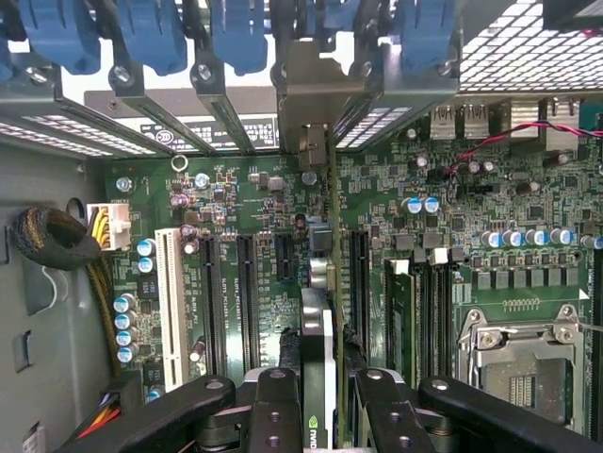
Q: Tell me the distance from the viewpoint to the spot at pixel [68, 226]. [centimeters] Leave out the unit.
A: 16.0
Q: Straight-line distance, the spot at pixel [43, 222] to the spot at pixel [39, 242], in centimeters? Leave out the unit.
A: 0.8
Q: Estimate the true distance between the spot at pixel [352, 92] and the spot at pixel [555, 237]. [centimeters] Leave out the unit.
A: 17.6
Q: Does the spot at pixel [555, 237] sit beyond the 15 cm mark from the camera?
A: yes
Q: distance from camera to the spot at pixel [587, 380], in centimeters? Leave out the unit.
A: 21.8
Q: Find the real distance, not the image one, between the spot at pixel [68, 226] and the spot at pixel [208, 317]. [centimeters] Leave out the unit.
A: 8.3
